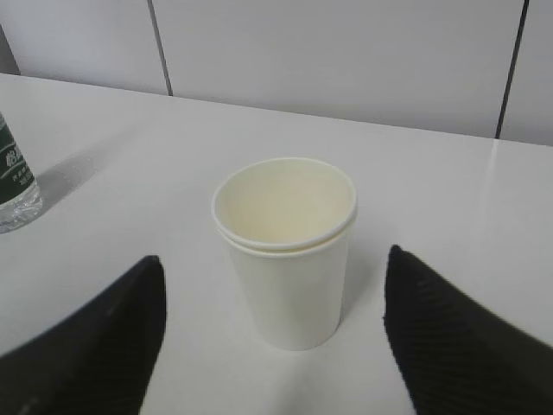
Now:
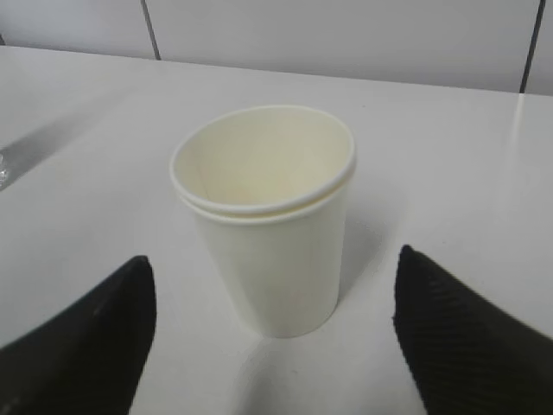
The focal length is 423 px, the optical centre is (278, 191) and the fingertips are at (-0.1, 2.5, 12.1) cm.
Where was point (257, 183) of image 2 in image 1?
[274, 221]
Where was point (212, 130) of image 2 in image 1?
[241, 176]
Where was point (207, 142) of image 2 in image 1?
[237, 188]
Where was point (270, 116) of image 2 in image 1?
[287, 166]
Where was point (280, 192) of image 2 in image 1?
[293, 229]
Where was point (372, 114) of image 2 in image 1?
[368, 156]
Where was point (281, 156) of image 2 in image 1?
[294, 200]
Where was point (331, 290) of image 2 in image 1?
[334, 313]
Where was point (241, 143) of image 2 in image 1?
[263, 187]
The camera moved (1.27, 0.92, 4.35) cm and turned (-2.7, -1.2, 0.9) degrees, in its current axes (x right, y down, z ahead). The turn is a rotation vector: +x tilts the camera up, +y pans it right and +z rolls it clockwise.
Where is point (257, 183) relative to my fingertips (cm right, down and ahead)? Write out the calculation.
In image 1: (274, 221)
Lens distortion: small
With the camera's turn undone = (274, 221) rotated by (2.7, 1.2, -0.9) degrees = (283, 201)
Disparity in x = 283 - 257 = 26 px
Pixels from centre = 283 - 278 = 5 px
Depth = (focal length · move right - pixels from centre · move ahead) / disparity = (423 · 1.27 - 5 · 4.35) / 26 = (537.21 - 21.75) / 26 = 515.46 / 26 = 19.8 cm
Right of the camera = (x - centre x) · depth / focal length = (257 - 278) · 19.8 / 423 = -1.0 cm
Down from the camera = (y - centre y) · depth / focal length = (183 - 191) · 19.8 / 423 = -0.4 cm
Offset = (right, down, depth) - fingertips = (-1.0, -0.4, 19.8) - (-0.1, 2.5, 12.1) = (-0.9, -2.9, 7.7) cm
Between the fingers? no
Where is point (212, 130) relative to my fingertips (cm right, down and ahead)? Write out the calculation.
In image 1: (241, 176)
Lens distortion: small
With the camera's turn undone = (241, 176) rotated by (2.7, 1.2, -0.9) degrees = (249, 157)
Disparity in x = 249 - 212 = 37 px
Pixels from centre = 249 - 278 = -29 px
Depth = (focal length · move right - pixels from centre · move ahead) / disparity = (423 · 1.27 - (-29) · 4.35) / 37 = (537.21 - (-126.15)) / 37 = 663.36 / 37 = 17.9 cm
Right of the camera = (x - centre x) · depth / focal length = (212 - 278) · 17.9 / 423 = -2.8 cm
Down from the camera = (y - centre y) · depth / focal length = (130 - 191) · 17.9 / 423 = -2.6 cm
Offset = (right, down, depth) - fingertips = (-2.8, -2.6, 17.9) - (-0.1, 2.5, 12.1) = (-2.7, -5.1, 5.8) cm
Between the fingers? no
